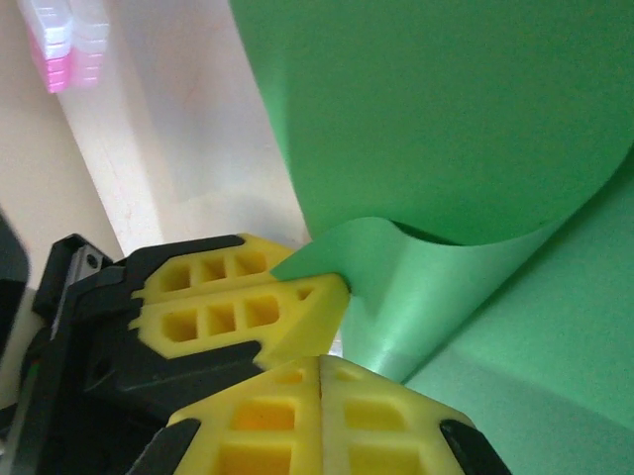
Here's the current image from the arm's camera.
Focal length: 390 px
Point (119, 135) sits 32.6 cm from the camera.
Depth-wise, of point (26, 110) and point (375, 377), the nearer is point (375, 377).
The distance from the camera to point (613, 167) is 6.1 cm.
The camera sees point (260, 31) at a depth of 11.9 cm.
